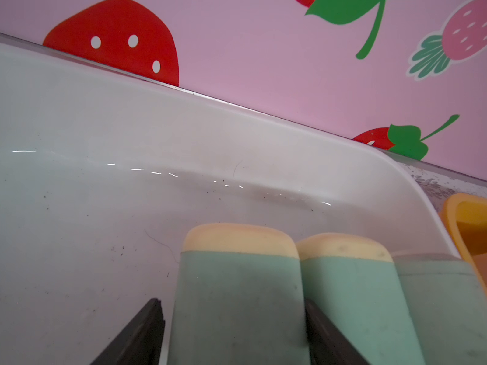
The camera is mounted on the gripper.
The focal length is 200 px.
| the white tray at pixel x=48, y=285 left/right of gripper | left |
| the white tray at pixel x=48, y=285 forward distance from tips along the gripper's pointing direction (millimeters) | 26 |
